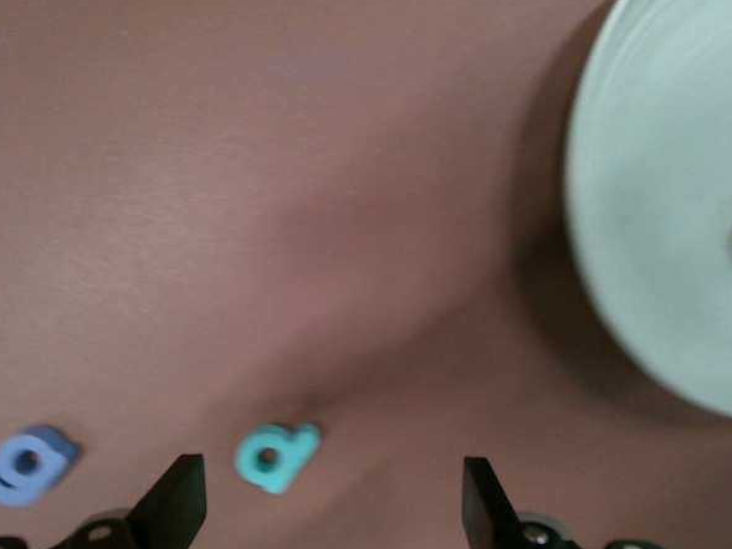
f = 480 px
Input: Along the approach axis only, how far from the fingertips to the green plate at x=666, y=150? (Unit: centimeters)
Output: About 3.5 cm
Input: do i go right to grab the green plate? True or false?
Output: True
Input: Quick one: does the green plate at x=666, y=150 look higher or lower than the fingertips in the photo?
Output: Higher
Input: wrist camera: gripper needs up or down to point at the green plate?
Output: Up
